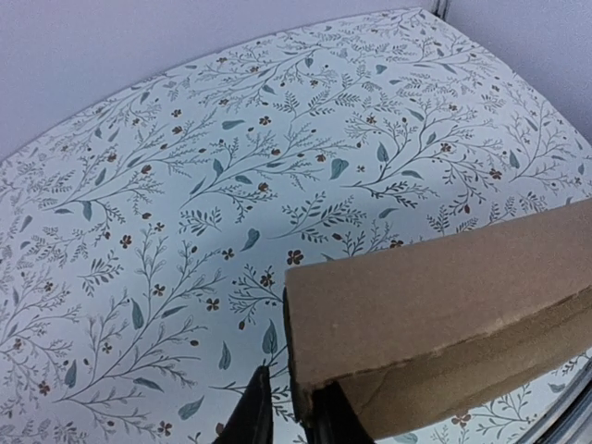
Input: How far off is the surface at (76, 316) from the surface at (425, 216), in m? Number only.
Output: 0.408
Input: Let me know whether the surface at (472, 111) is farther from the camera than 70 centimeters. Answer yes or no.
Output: No
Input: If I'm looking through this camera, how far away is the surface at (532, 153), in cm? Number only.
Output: 36.3
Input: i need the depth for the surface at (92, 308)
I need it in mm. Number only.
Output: 293
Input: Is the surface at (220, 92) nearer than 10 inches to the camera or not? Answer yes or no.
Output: No
